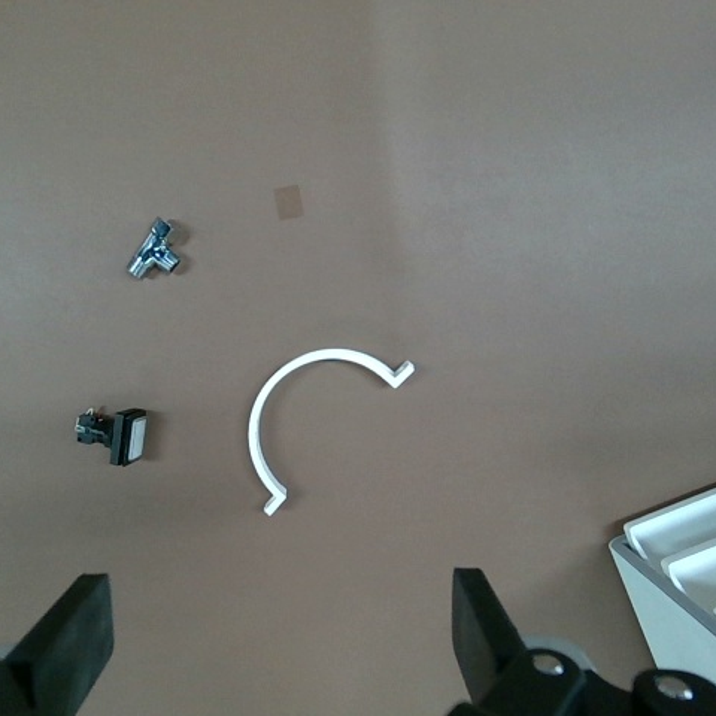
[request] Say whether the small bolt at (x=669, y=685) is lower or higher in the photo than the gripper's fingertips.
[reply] Lower.
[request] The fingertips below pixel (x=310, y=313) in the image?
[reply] Yes.
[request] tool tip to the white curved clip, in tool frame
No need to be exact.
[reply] Right by 8 centimetres / up by 2 centimetres / forward by 38 centimetres.
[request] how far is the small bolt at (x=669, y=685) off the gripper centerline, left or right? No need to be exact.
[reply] Right by 7 centimetres.
